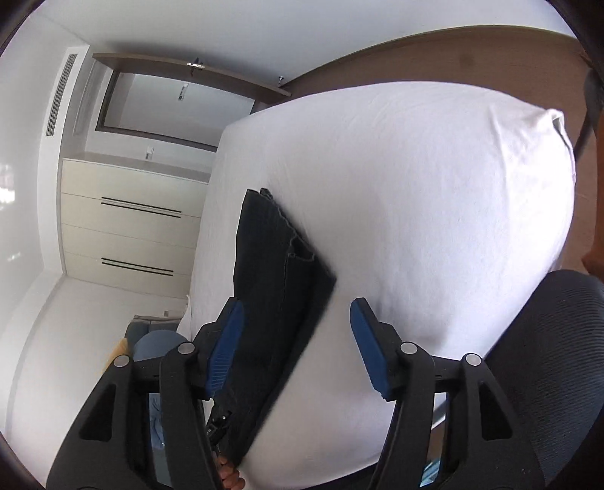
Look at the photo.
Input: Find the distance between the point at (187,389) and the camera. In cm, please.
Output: 5.3 cm
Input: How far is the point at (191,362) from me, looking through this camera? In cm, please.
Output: 6.6 cm
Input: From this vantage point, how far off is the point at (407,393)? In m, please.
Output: 0.051 m
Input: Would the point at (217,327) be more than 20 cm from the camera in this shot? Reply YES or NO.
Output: NO
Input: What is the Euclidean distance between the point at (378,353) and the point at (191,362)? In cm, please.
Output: 6.6 cm
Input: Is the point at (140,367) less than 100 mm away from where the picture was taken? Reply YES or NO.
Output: YES
